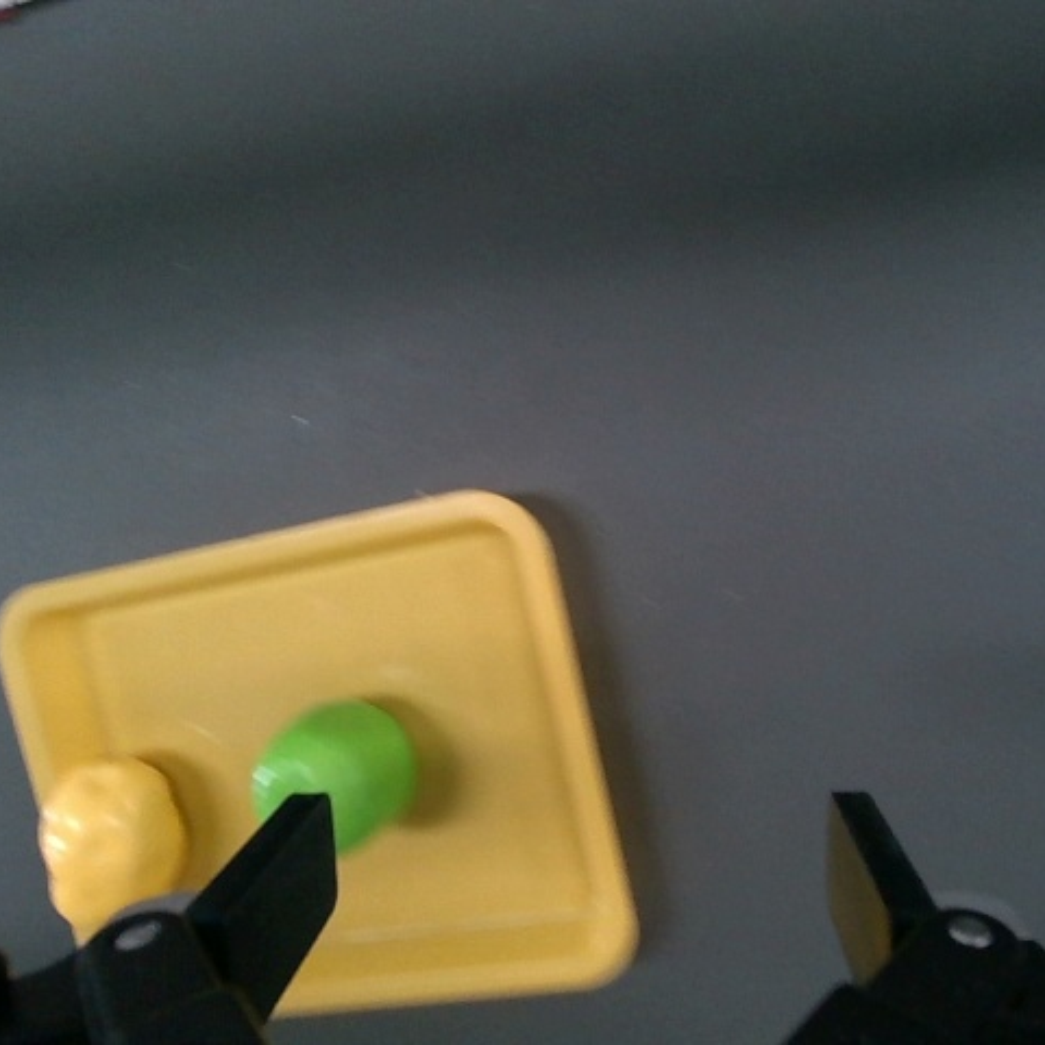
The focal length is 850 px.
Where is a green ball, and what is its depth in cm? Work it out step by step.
Pixel: (345, 750)
Opposite edges: (296, 719), (371, 834)
Span in the image = √((371 − 296)² + (834 − 719)²) = 137 px
Real span ≈ 6.8 cm
Depth = focal length × real span / span in the image = 850 × 6.8 / 137 = 42.2 cm
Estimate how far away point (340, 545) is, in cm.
42.3
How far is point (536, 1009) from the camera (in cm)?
47.3
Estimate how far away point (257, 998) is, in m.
0.121
